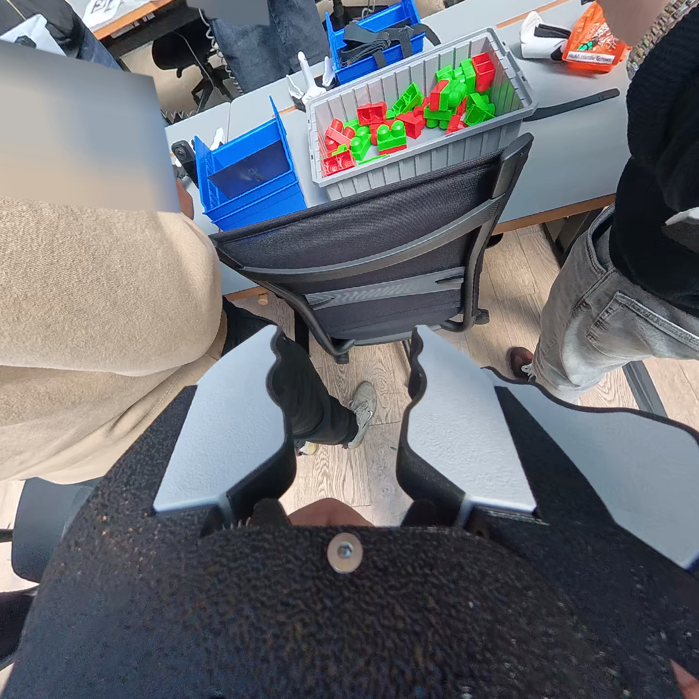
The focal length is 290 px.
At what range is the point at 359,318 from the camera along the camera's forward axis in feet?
2.829

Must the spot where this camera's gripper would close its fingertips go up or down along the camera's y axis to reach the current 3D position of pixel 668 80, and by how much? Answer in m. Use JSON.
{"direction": "up", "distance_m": 0.206}

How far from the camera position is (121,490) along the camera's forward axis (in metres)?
0.062

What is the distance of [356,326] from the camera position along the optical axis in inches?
35.40

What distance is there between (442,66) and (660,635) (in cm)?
90.3

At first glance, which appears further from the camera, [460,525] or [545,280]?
[545,280]

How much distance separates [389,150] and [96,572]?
2.626 feet

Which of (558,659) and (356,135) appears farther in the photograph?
(356,135)

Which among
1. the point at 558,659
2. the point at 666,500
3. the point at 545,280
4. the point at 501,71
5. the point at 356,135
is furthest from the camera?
the point at 545,280

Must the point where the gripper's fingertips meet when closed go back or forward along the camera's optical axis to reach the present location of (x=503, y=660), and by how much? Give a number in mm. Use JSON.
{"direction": "back", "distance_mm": 105}

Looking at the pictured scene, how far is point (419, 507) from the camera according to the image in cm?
5.9

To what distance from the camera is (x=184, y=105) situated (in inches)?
98.99

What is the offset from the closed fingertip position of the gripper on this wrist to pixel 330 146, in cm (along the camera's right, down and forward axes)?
(-4.7, -48.6, 57.3)

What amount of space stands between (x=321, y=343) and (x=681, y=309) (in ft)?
2.443

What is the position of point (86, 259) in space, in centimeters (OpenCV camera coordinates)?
(-16.5, -5.7, 18.4)

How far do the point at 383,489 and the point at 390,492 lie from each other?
0.026 m

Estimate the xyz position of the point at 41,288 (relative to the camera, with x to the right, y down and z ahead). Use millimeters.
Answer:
(-173, -34, 165)

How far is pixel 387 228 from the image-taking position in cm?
45.5

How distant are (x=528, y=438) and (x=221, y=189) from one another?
33.53 inches

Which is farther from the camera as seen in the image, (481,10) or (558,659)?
(481,10)

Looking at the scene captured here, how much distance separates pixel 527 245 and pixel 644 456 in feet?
5.023

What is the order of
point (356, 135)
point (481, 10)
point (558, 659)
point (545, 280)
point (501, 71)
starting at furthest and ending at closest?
1. point (545, 280)
2. point (481, 10)
3. point (356, 135)
4. point (501, 71)
5. point (558, 659)

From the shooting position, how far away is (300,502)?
3.979 feet

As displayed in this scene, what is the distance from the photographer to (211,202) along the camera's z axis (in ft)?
2.147

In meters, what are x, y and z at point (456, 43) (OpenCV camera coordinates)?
(0.223, -0.638, 0.612)

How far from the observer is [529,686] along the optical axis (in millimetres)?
37

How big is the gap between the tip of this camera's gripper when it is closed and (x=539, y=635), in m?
0.117
